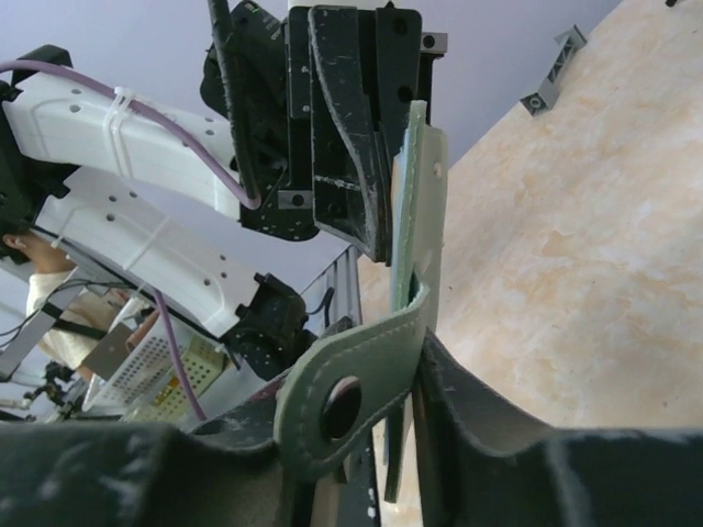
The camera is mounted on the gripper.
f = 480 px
Need depth of the spot at 234,436 from the camera. I need it in centimetres. Digits only.
6.6
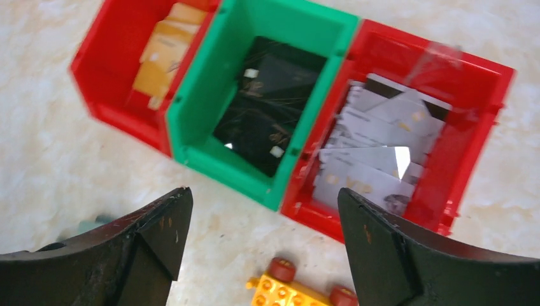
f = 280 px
Need depth of the spot at 272,131 from the camera. I need it in centimetres. Digits only.
29.6
